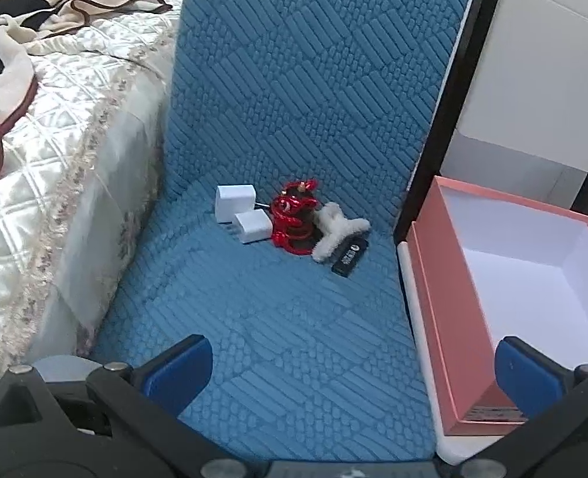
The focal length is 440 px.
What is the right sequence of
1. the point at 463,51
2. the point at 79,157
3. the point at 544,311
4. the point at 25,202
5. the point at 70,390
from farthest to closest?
1. the point at 544,311
2. the point at 463,51
3. the point at 79,157
4. the point at 25,202
5. the point at 70,390

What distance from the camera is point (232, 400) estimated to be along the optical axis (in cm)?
44.0

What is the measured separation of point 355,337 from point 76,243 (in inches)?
13.42

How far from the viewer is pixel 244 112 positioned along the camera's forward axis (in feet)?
1.989

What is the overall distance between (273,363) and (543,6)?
602 millimetres

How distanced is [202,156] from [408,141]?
30.5 centimetres

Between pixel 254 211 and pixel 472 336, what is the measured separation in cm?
35.8

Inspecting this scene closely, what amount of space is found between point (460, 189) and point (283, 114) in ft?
0.947

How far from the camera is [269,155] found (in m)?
0.645

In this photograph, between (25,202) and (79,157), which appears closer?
(25,202)

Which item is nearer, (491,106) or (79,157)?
(79,157)

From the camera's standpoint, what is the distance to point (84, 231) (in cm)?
41.3

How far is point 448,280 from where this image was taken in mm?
520

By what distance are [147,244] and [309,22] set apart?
0.367 metres

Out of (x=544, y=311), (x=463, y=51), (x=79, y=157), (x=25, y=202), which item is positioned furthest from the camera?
(x=544, y=311)

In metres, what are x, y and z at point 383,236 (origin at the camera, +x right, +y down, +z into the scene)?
(0.143, -0.004, 0.699)

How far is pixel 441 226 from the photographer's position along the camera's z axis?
57.3cm

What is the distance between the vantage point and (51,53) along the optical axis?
612mm

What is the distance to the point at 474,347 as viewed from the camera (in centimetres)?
42.7

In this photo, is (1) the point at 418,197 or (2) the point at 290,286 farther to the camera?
(1) the point at 418,197

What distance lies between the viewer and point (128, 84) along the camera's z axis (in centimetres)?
59.9

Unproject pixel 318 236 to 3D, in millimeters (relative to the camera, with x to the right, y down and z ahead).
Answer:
(36, -3, 663)

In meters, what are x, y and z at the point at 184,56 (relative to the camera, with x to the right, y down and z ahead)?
(-0.154, -0.245, 0.551)
